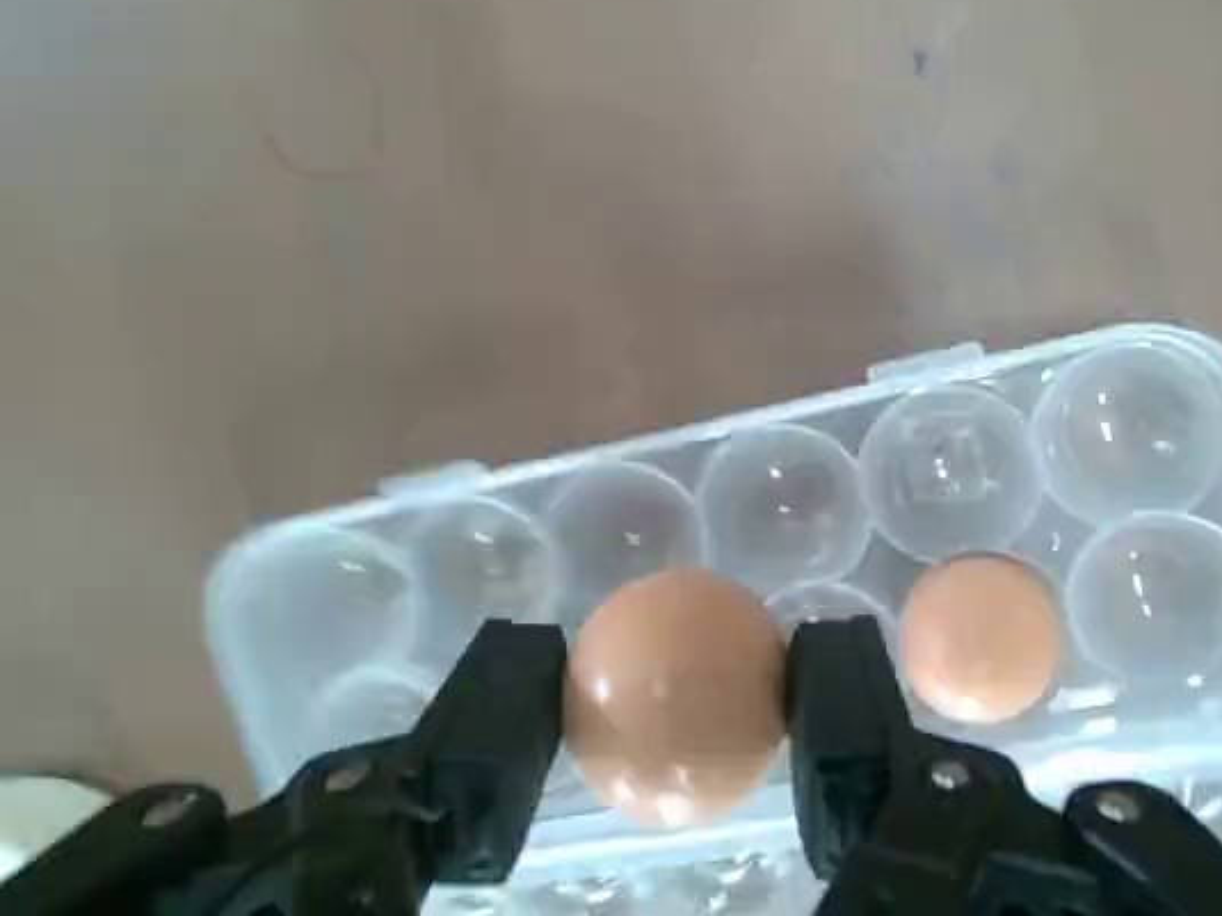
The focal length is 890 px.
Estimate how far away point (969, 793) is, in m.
0.10
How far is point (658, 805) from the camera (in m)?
0.13
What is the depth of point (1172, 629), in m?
0.25
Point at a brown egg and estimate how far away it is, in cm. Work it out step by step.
Pixel: (672, 686)
Edges: (674, 569), (674, 825)
Apparent span = 825 - 569 = 256 px
Actual span ≈ 3.7 cm
Distance = focal length × actual span / apparent span = 890 × 3.7 / 256 = 12.9 cm
